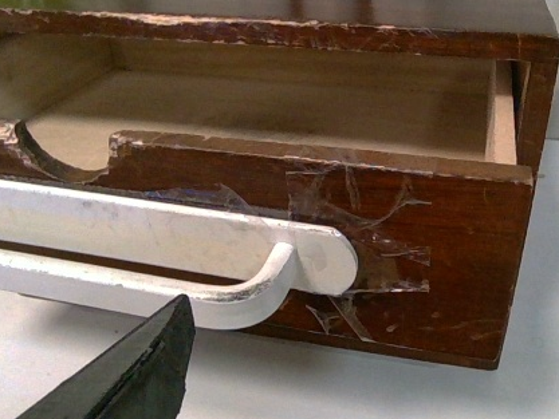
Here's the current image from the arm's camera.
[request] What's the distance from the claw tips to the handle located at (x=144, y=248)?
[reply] About 5.1 inches.
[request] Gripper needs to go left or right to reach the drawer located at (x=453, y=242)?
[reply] Right.
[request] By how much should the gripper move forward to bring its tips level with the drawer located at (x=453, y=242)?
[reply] About 2.5 inches.
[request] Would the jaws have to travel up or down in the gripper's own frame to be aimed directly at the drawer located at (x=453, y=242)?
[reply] Down.
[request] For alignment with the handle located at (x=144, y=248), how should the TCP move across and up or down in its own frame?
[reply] Left by 3.5 inches / down by 1.9 inches.
